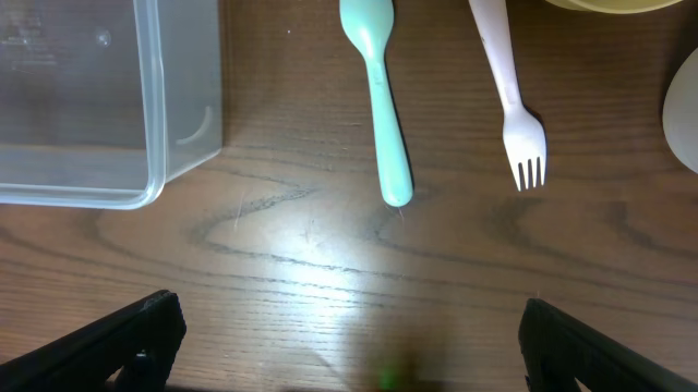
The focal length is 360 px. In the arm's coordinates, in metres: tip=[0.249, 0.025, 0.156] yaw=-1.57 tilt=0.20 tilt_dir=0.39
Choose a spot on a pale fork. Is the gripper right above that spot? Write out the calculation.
Pale fork: pixel (525, 134)
Where the gripper would land: (365, 187)
Error right in the image ≈ 0.104 m
Error up in the image ≈ 0.042 m
Image right, in the arm's axes = (cos(yaw), sin(yaw)) = (cos(-1.57), sin(-1.57)) = (0.001, -1.000)
Image up, in the arm's axes = (-sin(yaw), cos(yaw)) = (1.000, 0.001)
Move = error right * image right + error up * image up = 0.104 * (0.001, -1.000) + 0.042 * (1.000, 0.001) = (0.042, -0.104) m
Target = tip + move = (0.249, 0.025) + (0.042, -0.104) = (0.291, -0.079) m
Distance to move = sqrt(0.042^2 + (-0.104)^2) = 0.112 m
Lined up (within 0.02 m)? 0.112 >= 0.02, so no
